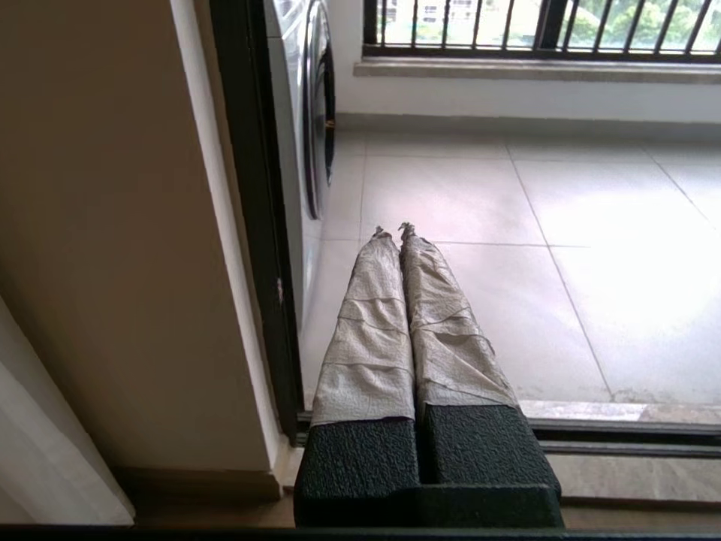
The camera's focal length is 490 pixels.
Operator: How far is the spot at <698, 346> located from the beige wall at <62, 225>, in m? Digits only.
Robot: 1.552
Operator: Which one is less deep in the scene, the spot at <412, 95> or the beige wall at <62, 225>?
Robot: beige wall at <62, 225>
Operator: Compared to the spot at <31, 105>, how much farther from the lens is the spot at <451, 92>, in m? Digits only.
Robot: 1.973
Operator: Can you tell me which is farther away, the spot at <132, 233> or the spot at <698, 346>?
Robot: spot at <698, 346>
Operator: Can you tell how far the spot at <665, 403> is from the camera, in m? Digits only.
Robot: 1.207
